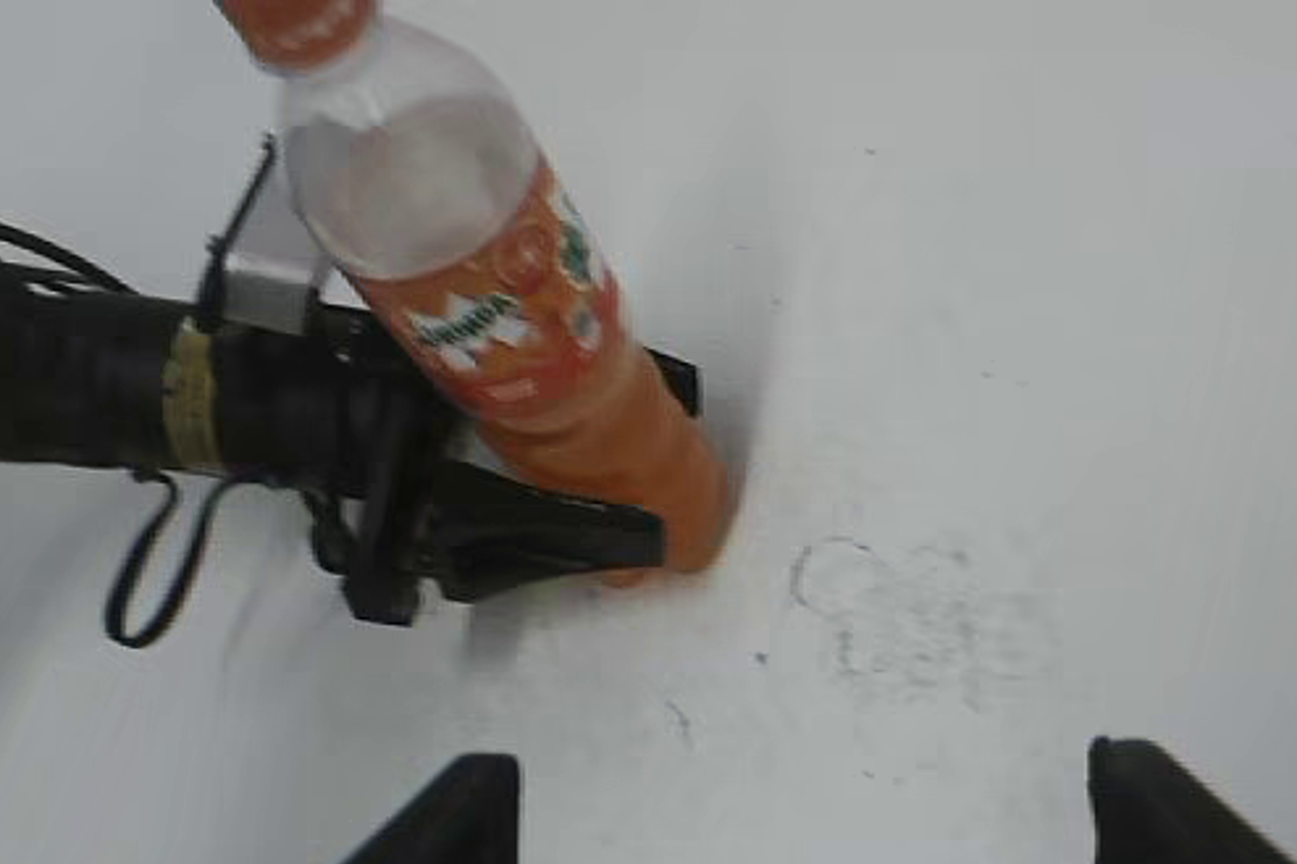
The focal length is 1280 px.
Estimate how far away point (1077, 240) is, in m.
0.482
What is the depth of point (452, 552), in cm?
40.4
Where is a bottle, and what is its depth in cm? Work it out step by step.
Location: (424, 182)
Edges: (387, 327), (578, 216)
Apparent span = √((578 - 387)² + (327 - 216)²) = 221 px
Physical span ≈ 5.6 cm
Distance = focal length · physical span / apparent span = 1280 · 5.6 / 221 = 32.4 cm
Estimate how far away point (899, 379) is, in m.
0.472
